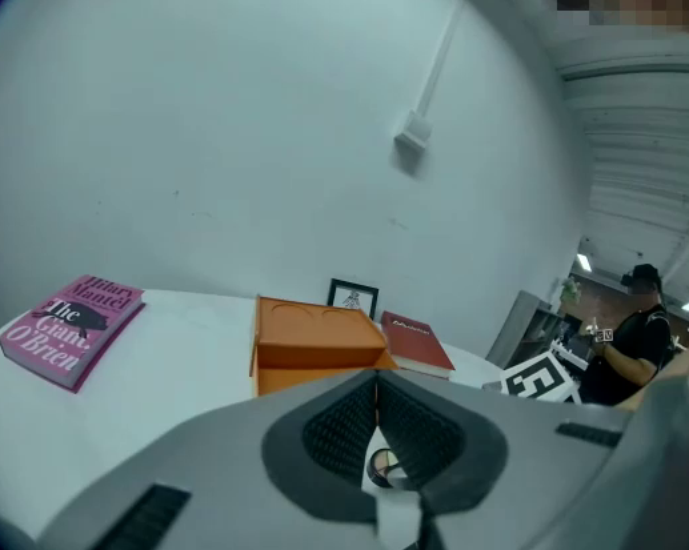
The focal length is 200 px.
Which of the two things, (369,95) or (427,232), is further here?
(427,232)

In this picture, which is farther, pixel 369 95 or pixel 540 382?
pixel 369 95

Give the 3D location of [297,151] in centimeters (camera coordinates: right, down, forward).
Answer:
(-11.9, -30.1, 44.5)

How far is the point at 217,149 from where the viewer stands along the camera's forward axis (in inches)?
15.57

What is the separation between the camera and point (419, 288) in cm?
67.3

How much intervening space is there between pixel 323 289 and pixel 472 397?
0.526 meters

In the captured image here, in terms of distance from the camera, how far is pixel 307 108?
41.2 centimetres

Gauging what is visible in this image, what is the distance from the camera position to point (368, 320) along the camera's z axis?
17.60 inches

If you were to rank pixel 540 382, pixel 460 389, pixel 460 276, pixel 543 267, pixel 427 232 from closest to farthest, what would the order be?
pixel 460 389
pixel 540 382
pixel 427 232
pixel 460 276
pixel 543 267

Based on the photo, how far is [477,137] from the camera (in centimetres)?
54.5

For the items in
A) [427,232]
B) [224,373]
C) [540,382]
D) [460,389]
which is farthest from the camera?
[427,232]

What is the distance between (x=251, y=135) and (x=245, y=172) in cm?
9.1

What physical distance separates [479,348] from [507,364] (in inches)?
8.58

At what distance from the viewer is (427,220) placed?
0.598 meters

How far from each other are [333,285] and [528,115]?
3.903 ft

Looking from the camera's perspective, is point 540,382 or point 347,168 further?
point 347,168

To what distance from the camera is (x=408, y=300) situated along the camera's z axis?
0.677m

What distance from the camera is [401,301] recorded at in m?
0.670

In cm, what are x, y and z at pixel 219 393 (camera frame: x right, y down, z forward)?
(-18.2, 16.8, 24.5)

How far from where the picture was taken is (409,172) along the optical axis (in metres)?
0.531

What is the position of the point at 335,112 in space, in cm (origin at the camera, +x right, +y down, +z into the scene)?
(-3.3, -41.2, 43.0)

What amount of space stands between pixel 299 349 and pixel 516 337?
120.5 centimetres

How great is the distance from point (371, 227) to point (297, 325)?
0.342 metres
